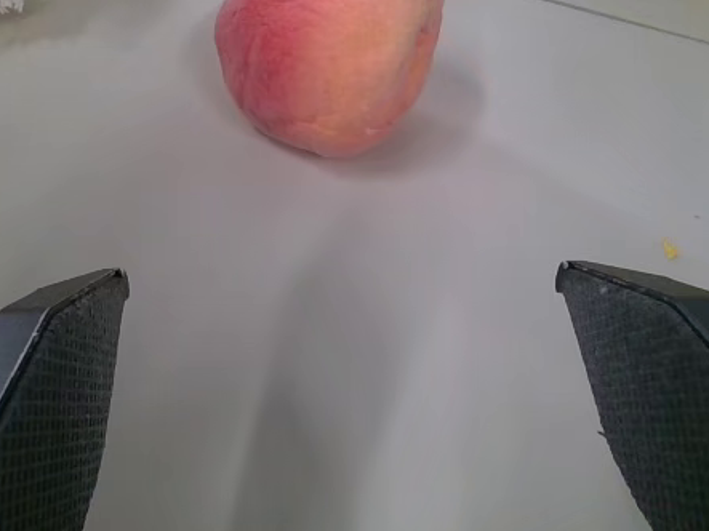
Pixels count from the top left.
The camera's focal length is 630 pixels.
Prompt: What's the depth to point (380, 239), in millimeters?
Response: 185 millimeters.

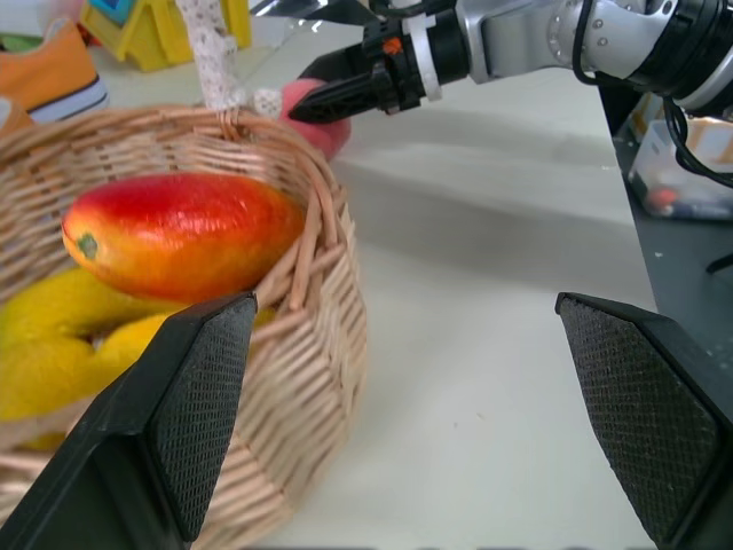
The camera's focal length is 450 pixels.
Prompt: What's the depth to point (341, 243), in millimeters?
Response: 163 millimeters.

